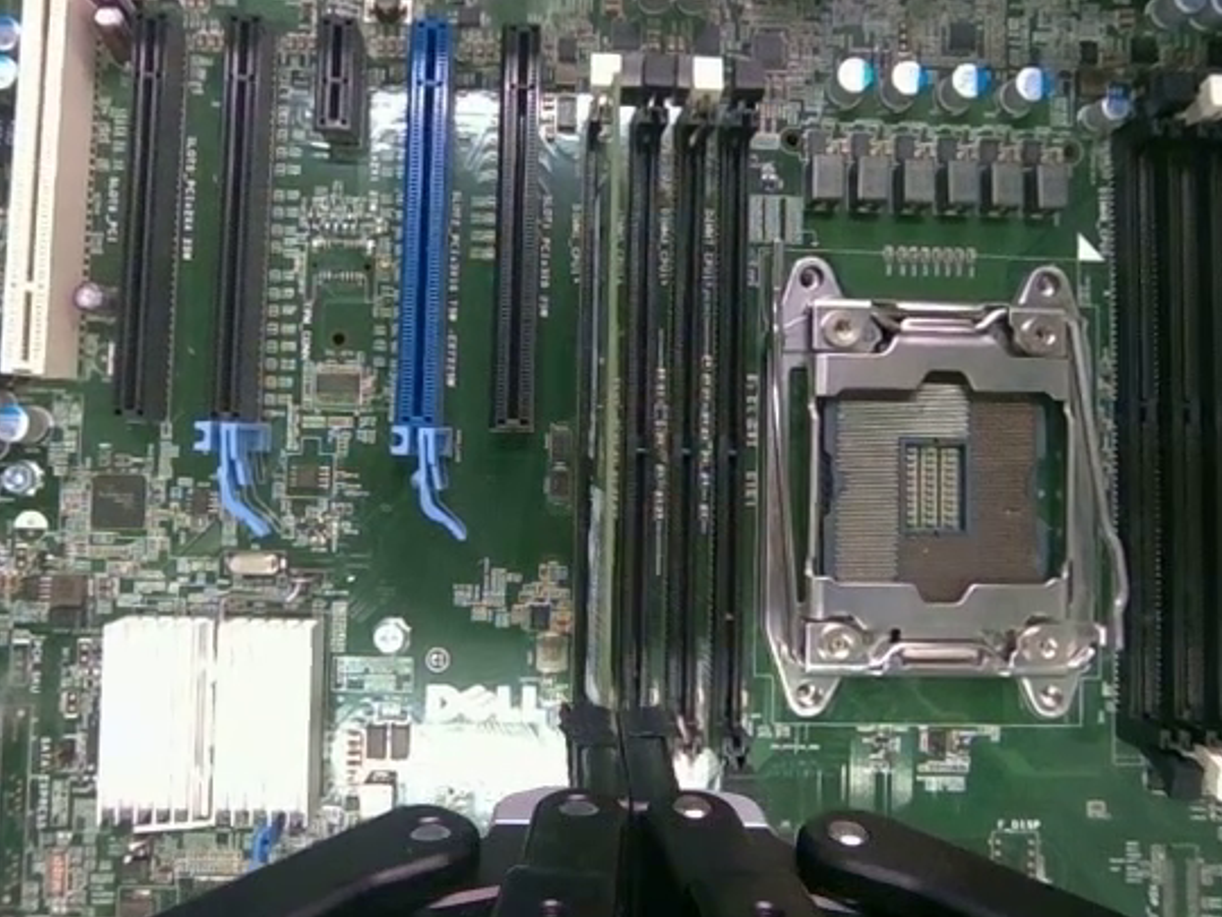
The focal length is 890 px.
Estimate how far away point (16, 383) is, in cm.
19.7
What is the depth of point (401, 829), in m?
0.091
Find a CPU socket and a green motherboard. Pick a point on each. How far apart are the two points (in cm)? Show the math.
CPU socket: pixel (933, 494), depth: about 20.2 cm
Green motherboard: pixel (455, 641), depth: about 19.9 cm
Offset across the image: about 11.3 cm
Depth offset = 20.2 - 19.9 = 0.3 cm
Distance = sqrt(offset across the image^2 + depth offset^2) = sqrt(11.3^2 + 0.3^2) = 11.3 cm
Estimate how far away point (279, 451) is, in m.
0.201
